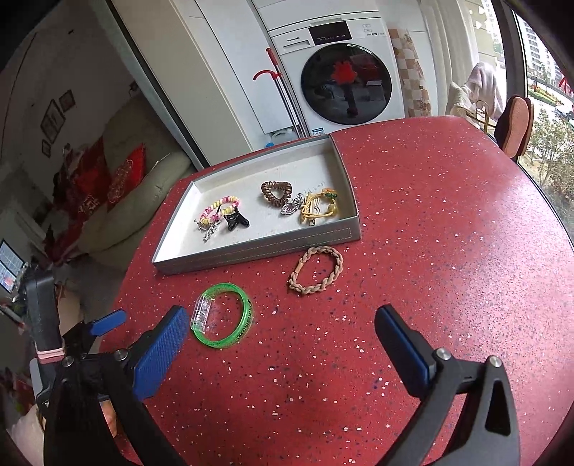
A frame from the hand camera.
| deeper object, the surface at (x=330, y=430) vs the surface at (x=279, y=112) | surface at (x=279, y=112) |
| the surface at (x=276, y=281) z-depth (centimeters) | 24 |
| deeper of the surface at (x=161, y=395) and the surface at (x=178, y=167) | surface at (x=178, y=167) |
